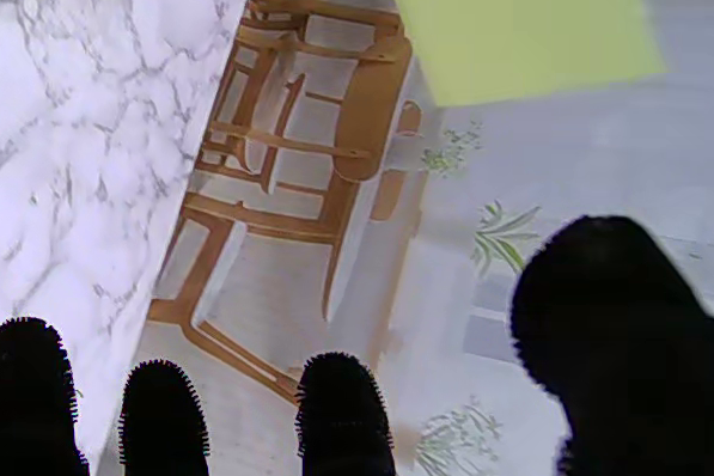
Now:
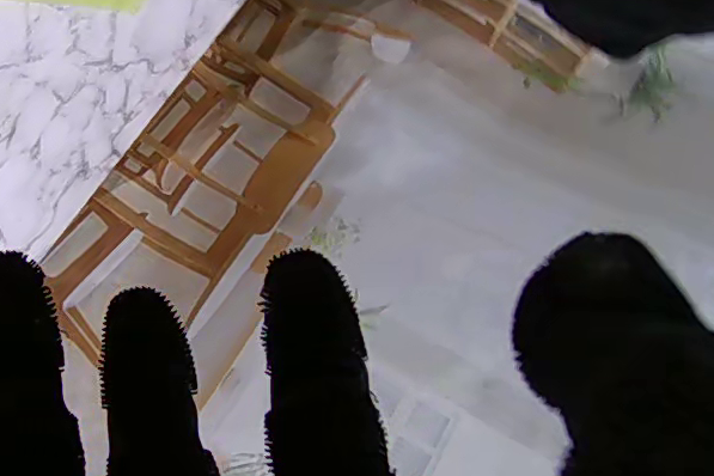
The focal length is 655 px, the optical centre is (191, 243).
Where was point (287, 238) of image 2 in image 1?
[400, 172]
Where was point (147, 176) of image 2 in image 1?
[230, 163]
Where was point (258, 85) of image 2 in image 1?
[311, 25]
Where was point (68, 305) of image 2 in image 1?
[197, 320]
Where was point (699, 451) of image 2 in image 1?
on the gripper
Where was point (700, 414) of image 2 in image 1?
on the gripper
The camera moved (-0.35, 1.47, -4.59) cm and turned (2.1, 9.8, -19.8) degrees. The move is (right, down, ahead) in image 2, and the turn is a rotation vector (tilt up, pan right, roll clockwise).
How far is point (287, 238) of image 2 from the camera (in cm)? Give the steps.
In image 1: (400, 172)
Lens distortion: small
With the camera's turn undone = (400, 172) rotated by (-2.1, -9.8, 19.8) degrees = (291, 251)
Parallax in y = 251 − 238 = 13 px
Pixels from centre = 251 − 243 = 8 px
Depth = (focal length × move down − pixels from centre × move ahead) / parallax = (655 × 1.47 − 8 × (-4.59)) / 13 = (962.85 − (-36.72)) / 13 = 999.57 / 13 = 76.9 cm
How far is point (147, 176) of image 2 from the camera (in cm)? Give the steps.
In image 1: (230, 163)
Lens distortion: small
With the camera's turn undone = (230, 163) rotated by (-2.1, -9.8, 19.8) degrees = (141, 185)
Parallax in y = 185 − 176 = 9 px, too small to triangulate
Estimated depth ≈ 77.9 cm
